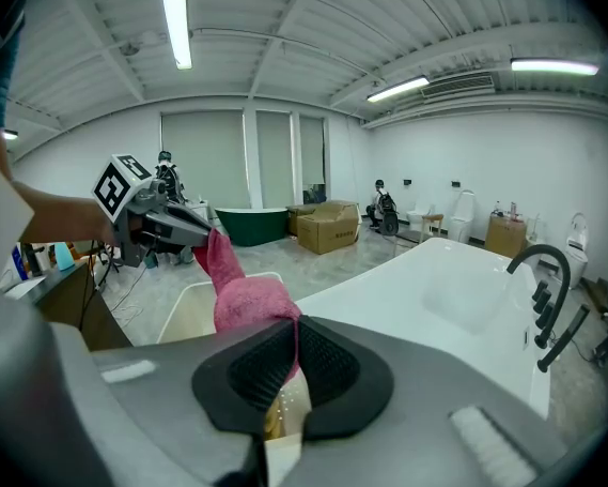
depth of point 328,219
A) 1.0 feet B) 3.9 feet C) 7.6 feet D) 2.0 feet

C) 7.6 feet

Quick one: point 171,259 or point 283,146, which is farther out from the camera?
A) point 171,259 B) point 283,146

B) point 283,146

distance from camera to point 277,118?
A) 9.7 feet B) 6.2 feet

A) 9.7 feet

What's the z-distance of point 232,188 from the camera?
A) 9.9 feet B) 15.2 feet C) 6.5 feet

A) 9.9 feet

